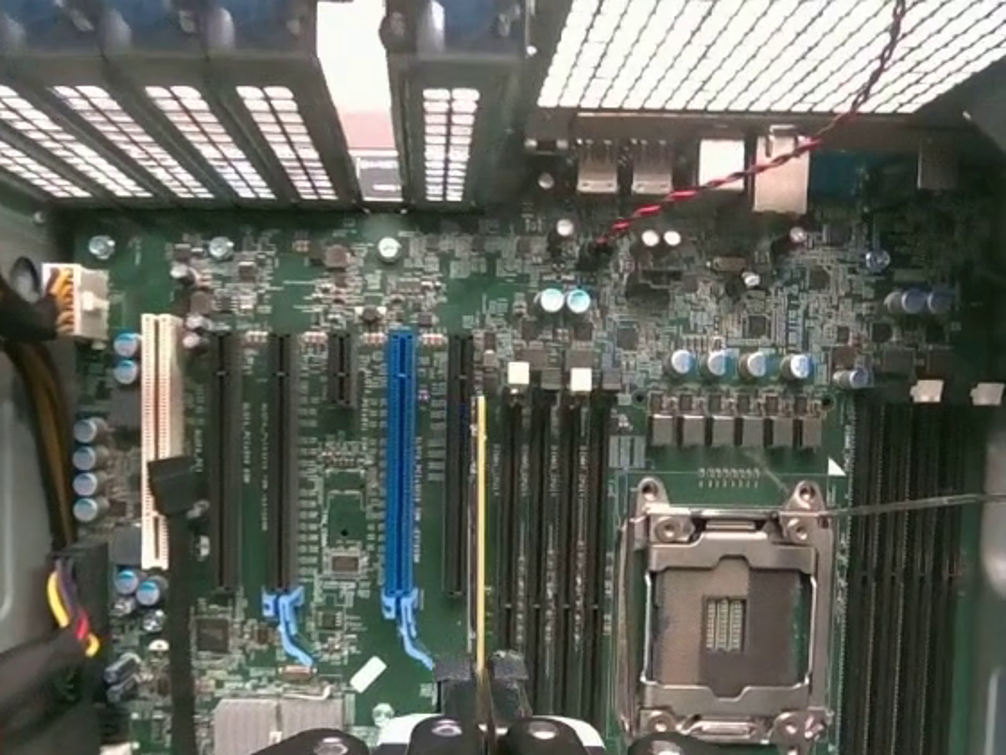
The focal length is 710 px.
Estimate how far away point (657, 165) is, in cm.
23.0
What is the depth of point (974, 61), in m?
0.178
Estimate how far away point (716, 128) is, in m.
0.216
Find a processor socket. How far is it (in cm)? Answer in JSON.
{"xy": [728, 619], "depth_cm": 25.1}
